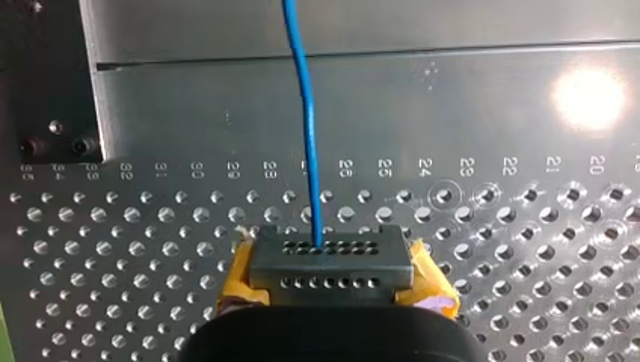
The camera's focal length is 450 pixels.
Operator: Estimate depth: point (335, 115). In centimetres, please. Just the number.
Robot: 22.7
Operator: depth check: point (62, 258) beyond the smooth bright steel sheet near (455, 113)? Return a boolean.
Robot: True
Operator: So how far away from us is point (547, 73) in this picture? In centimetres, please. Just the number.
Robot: 21.0
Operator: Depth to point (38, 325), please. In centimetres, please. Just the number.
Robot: 28.2
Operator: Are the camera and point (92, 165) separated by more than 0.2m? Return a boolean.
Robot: True
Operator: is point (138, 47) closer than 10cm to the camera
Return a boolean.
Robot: False
